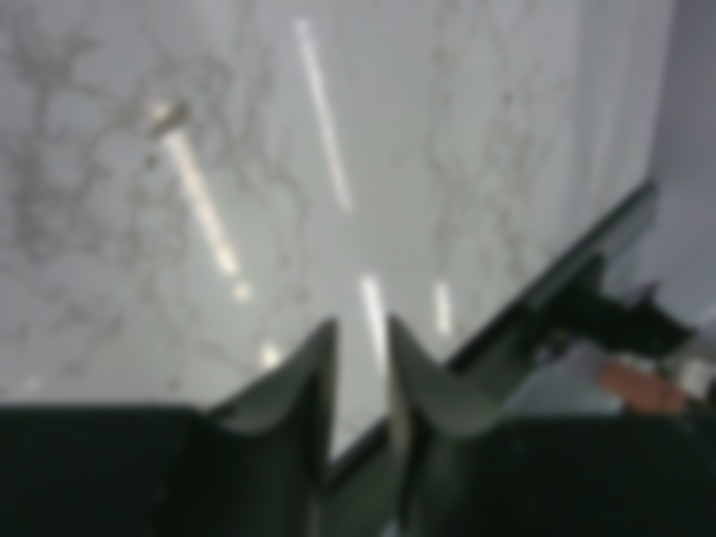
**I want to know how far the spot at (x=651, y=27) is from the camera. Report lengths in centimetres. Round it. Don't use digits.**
Fifty-one centimetres

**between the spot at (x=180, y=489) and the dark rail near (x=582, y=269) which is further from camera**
The dark rail near (x=582, y=269)

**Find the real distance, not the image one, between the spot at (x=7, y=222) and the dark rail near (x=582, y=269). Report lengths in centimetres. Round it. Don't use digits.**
Sixty-one centimetres

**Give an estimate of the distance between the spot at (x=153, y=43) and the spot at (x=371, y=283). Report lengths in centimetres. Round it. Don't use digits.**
Twenty-one centimetres

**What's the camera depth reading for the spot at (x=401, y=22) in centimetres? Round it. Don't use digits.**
Twenty-eight centimetres

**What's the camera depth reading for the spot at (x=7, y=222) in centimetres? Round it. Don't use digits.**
Eighteen centimetres

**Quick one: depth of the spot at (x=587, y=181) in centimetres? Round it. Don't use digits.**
Fifty-three centimetres

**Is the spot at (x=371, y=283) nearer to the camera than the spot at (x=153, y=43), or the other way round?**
The spot at (x=153, y=43)

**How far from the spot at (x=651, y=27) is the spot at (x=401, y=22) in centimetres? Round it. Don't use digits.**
Forty-two centimetres

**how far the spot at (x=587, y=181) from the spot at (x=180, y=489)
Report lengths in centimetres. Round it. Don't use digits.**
Fifty-nine centimetres

